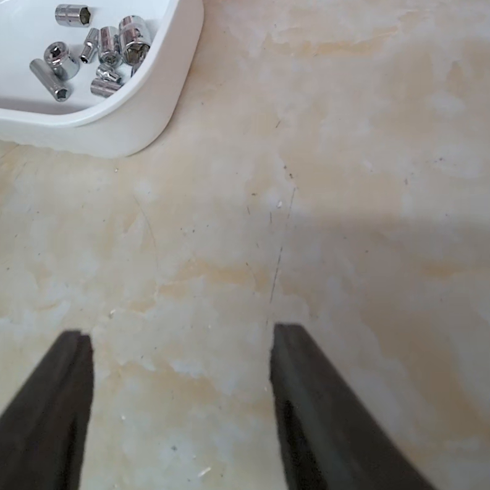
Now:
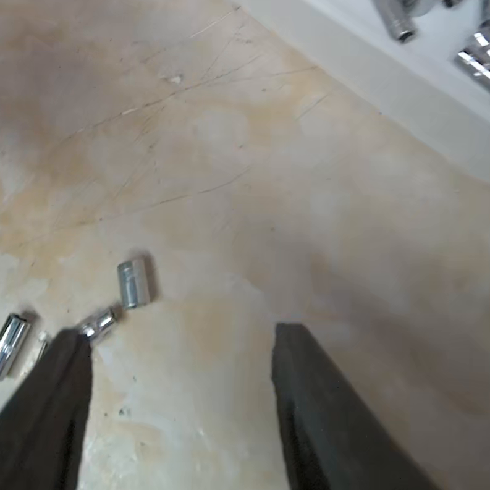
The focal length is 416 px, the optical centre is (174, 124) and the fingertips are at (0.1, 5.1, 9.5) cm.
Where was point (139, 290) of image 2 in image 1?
out of view
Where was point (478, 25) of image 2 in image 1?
[100, 63]
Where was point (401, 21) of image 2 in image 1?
[57, 87]
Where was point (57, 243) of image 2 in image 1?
out of view
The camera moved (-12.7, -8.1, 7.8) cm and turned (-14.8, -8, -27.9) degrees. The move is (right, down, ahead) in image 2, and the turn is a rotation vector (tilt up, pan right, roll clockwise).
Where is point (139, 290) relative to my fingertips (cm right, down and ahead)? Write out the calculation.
Match in image 1: out of view, so can't triangulate
Depth by eye ≈ 19.4 cm
Right of the camera ≈ -1.6 cm
Down from the camera ≈ 7.2 cm
From the fingertips = (right, down, depth) - fingertips = (-1.6, 7.2, 19.4) - (0.1, 5.1, 9.5) = (-1.7, 2.1, 9.9) cm
Between the fingers? no
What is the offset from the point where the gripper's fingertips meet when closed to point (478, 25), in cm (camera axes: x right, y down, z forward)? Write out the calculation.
Match in image 1: (100, 63)
Lens distortion: small
Without the rotation = (100, 63) rotated by (14.8, 8, 27.9) degrees = (220, -65)
Parallax in x = 220 - 478 = -258 px
Pixels from centre = 220 - 174 = 46 px
Depth = (focal length * move right - pixels from centre * move ahead) / parallax = (416 * (-12.7) - 46 * 7.8) / (-258) = (-5283.2 - 358.8) / (-258) = -5642 / (-258) = 21.9 cm
Right of the camera ≈ 16.0 cm
Down from the camera ≈ -4.8 cm
From the fingertips = (right, down, depth) - fingertips = (16.0, -4.8, 21.9) - (0.1, 5.1, 9.5) = (15.9, -9.9, 12.4) cm
Between the fingers? no
